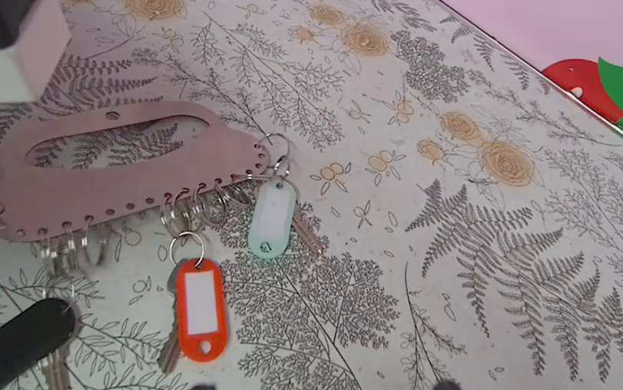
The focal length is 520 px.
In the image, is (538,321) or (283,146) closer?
(538,321)

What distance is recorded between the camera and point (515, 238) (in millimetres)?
328

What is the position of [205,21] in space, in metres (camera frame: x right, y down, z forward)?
(-0.083, -0.128, 0.393)

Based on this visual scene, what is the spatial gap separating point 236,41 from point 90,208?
17.8cm

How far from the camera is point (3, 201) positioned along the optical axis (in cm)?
25.6

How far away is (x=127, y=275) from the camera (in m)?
0.267

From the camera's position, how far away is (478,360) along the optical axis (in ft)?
0.909

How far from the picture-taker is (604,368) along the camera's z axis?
28.9 centimetres

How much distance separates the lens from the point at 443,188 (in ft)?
1.121

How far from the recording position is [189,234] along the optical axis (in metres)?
0.285

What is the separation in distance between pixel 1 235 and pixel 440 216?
239mm

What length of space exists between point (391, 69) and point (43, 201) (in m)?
0.262

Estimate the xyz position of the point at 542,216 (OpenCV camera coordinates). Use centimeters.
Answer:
(15.3, 1.2, 34.4)

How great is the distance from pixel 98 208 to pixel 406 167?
19.0cm

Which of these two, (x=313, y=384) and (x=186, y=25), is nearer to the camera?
(x=313, y=384)

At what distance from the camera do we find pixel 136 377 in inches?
9.51

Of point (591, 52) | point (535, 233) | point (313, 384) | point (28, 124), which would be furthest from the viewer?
point (591, 52)

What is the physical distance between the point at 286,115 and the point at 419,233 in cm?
11.6

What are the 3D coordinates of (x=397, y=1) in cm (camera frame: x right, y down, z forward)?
(8.1, -17.2, 46.7)

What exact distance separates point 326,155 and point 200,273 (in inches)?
4.40

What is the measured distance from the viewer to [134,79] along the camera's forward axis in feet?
1.128

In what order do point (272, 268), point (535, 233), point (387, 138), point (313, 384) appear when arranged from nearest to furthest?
1. point (313, 384)
2. point (272, 268)
3. point (535, 233)
4. point (387, 138)

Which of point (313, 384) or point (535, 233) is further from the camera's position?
point (535, 233)
